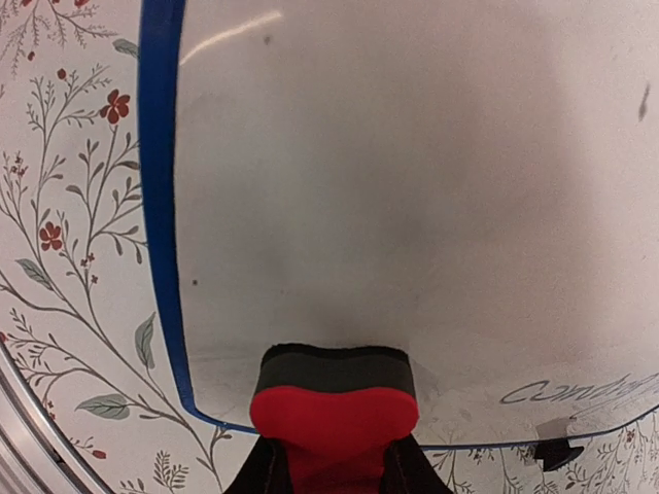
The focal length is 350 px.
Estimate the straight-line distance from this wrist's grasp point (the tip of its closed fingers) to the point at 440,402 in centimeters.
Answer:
3.9

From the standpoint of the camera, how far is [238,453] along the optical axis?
0.156m

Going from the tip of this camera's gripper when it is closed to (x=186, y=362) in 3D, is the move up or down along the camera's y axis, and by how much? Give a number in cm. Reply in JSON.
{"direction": "up", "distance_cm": 2.0}

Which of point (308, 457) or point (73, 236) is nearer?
point (308, 457)

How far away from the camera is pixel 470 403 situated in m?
0.110

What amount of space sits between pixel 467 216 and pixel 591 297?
0.158 ft

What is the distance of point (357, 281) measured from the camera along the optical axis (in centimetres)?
6.4

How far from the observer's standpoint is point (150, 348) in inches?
5.95

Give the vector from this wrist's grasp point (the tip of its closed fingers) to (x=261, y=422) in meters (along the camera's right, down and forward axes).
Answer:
(-0.017, -0.013, -0.023)

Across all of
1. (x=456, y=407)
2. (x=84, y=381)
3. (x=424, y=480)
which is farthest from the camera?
(x=84, y=381)

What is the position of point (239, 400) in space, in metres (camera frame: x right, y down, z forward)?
(-0.031, 0.052, 0.107)

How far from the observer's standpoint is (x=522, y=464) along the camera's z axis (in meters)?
0.190

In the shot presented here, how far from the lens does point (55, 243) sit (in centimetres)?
14.3

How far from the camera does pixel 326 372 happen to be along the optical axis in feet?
0.238

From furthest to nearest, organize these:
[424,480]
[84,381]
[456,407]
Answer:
[84,381]
[456,407]
[424,480]

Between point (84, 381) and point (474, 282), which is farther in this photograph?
point (84, 381)

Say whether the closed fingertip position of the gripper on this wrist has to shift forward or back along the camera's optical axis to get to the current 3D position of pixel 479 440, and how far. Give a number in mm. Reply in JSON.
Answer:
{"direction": "forward", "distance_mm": 55}

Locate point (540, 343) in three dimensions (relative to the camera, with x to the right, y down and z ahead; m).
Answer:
(0.057, 0.027, 0.082)

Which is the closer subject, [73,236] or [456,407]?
[456,407]

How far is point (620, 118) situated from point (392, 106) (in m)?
0.038

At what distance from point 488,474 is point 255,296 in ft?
0.723

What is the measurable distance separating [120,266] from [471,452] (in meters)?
0.227

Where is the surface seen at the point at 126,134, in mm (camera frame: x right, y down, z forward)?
(-106, -58, 155)

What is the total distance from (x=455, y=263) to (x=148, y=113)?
0.186 feet

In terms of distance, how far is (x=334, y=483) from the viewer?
7.8 cm

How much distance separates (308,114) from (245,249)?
0.026m

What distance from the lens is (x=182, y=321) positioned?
0.242 ft
